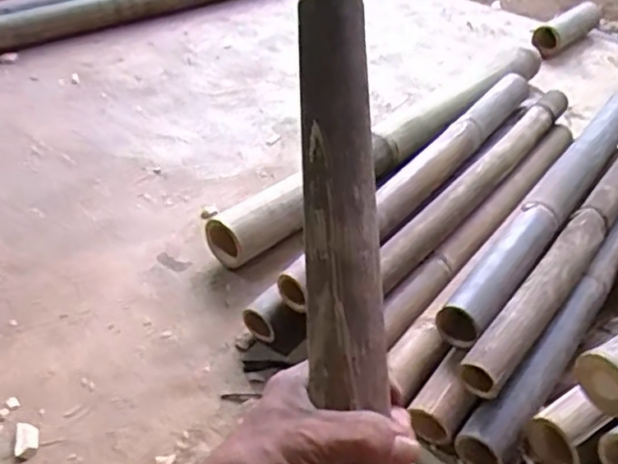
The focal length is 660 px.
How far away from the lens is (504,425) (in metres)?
0.66

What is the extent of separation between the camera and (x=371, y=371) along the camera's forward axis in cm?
38.7

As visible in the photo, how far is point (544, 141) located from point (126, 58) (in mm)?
891

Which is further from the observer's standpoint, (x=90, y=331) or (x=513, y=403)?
(x=90, y=331)

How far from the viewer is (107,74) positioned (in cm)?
129.8

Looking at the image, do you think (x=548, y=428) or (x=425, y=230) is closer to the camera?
(x=548, y=428)

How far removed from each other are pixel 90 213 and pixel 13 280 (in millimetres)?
160

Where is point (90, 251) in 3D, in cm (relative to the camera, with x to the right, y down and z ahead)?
(-31.2, 2.8, 94.6)

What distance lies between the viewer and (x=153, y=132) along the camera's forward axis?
1166 mm

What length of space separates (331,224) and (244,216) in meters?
0.50

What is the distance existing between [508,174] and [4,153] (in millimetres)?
820

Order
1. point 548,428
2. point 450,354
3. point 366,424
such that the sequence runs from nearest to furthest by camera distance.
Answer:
1. point 366,424
2. point 548,428
3. point 450,354

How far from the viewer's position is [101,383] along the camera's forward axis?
2.521 ft

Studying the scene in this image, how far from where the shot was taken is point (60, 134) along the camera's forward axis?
1145 mm

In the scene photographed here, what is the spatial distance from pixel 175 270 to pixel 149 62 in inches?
26.22

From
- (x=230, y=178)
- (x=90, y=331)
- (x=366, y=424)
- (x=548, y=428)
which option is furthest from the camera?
(x=230, y=178)

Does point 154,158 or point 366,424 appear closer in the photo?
point 366,424

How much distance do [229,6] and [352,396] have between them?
1.37 m

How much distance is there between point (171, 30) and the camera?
1524 millimetres

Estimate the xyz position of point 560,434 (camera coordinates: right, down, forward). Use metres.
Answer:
(0.244, 0.196, 0.627)

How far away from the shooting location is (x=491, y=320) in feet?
2.34

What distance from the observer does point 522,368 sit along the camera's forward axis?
700mm

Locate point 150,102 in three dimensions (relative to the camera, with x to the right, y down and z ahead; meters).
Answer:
(-0.315, -0.258, 1.317)
